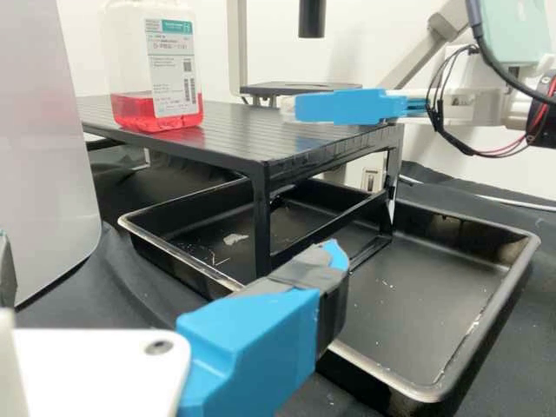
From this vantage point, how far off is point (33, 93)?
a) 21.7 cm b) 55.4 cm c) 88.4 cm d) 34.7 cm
d) 34.7 cm
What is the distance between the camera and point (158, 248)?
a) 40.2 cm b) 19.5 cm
a) 40.2 cm
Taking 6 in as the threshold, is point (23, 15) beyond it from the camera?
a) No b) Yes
b) Yes
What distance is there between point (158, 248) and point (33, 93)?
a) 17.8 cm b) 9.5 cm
a) 17.8 cm
